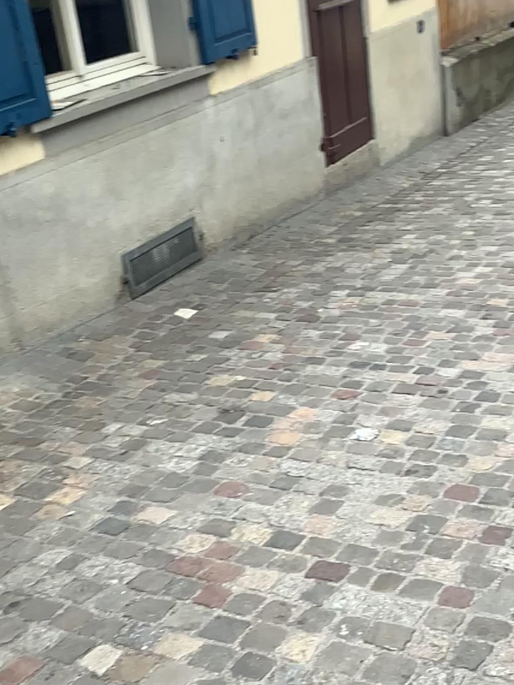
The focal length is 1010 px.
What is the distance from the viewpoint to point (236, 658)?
2198 mm

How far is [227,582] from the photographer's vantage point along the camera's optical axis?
8.19 feet

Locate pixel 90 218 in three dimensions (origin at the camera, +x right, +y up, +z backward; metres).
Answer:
(-0.76, 0.56, -4.72)

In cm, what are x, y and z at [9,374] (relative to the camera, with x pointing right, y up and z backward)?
(-98, -13, -408)

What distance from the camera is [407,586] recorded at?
237cm

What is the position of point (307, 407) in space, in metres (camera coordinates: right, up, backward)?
(0.18, -0.22, -3.50)

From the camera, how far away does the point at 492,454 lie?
2.99 m

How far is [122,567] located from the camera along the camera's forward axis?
103 inches

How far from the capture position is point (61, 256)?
4.60 metres

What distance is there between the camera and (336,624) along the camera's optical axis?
2.27 meters

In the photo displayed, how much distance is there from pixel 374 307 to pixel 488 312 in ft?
1.68

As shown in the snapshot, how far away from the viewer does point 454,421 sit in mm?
3249

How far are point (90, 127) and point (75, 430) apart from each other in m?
1.74

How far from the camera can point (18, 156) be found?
14.2 ft
